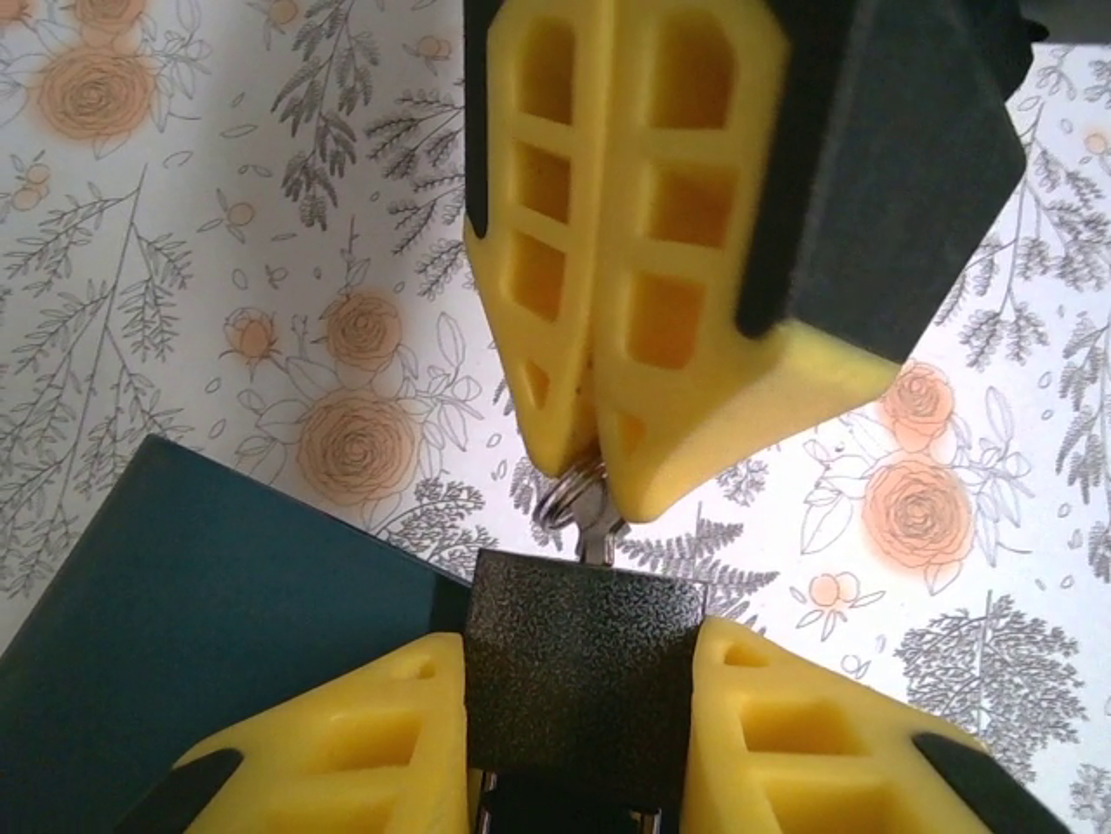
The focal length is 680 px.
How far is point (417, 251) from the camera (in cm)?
24.7
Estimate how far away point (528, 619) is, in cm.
8.6
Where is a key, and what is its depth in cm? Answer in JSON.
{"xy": [596, 530], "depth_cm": 9.1}
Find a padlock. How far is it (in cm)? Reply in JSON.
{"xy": [582, 687], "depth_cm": 8.4}
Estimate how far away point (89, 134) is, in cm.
25.1
